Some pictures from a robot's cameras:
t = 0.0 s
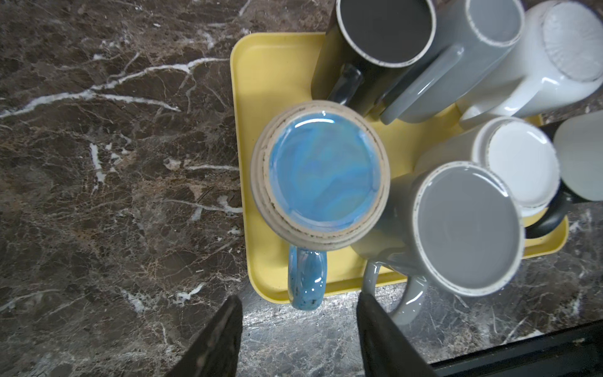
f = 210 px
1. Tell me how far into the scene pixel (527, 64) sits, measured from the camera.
18.8 centimeters.
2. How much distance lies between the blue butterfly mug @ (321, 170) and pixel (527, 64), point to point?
22.4 centimeters.
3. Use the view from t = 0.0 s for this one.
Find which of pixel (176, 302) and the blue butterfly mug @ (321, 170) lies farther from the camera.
Pixel (176, 302).
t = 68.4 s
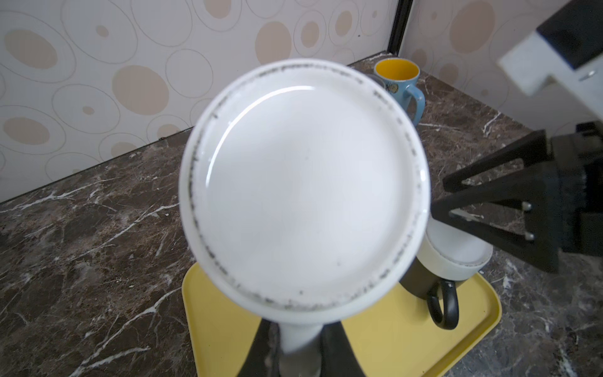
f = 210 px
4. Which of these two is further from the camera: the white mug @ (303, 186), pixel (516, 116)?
Pixel (516, 116).
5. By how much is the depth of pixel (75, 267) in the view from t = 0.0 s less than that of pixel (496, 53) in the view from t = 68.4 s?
31.6 centimeters.
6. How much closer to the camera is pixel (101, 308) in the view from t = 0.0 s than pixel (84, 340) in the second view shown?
10.0 centimeters.
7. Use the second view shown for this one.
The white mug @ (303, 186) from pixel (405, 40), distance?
86.7 centimeters.
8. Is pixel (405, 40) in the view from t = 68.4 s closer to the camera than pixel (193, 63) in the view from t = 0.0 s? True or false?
False.
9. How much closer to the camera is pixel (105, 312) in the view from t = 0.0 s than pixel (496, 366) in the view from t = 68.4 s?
5.3 centimeters.
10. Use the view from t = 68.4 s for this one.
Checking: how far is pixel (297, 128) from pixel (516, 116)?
73.0 centimeters.
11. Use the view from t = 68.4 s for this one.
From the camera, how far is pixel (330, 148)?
6.5 centimeters.
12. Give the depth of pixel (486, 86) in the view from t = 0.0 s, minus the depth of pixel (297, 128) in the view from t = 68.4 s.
15.7 centimeters.
